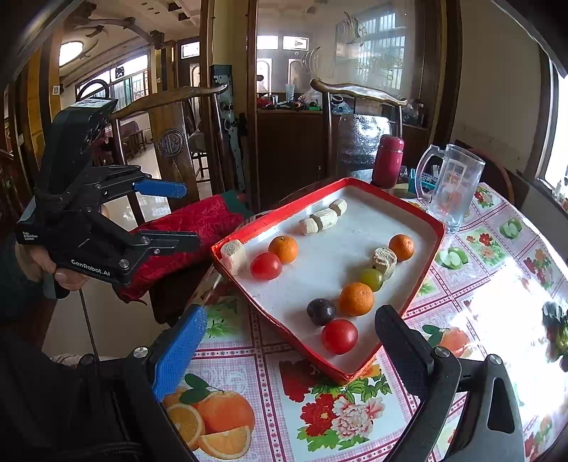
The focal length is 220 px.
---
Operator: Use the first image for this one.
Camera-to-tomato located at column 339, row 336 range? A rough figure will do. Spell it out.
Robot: seventeen centimetres
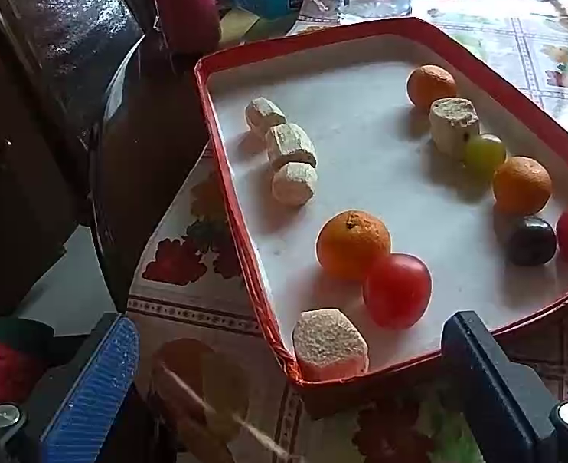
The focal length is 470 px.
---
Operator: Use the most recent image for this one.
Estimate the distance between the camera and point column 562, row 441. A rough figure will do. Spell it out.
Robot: seven centimetres
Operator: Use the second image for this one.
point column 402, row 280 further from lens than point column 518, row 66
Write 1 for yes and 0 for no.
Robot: 0
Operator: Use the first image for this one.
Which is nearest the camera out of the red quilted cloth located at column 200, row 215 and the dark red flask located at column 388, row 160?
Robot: the dark red flask
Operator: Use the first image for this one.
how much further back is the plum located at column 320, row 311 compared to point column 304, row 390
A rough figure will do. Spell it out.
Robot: four centimetres
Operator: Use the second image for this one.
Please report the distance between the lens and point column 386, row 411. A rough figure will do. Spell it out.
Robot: nineteen centimetres
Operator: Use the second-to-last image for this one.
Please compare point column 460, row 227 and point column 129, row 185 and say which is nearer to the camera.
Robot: point column 129, row 185
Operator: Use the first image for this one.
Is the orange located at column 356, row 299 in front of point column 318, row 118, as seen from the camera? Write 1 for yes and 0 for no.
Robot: 1
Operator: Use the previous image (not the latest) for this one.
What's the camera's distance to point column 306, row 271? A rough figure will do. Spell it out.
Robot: twenty-six centimetres
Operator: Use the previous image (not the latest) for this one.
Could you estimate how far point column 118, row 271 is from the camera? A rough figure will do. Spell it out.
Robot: ten centimetres
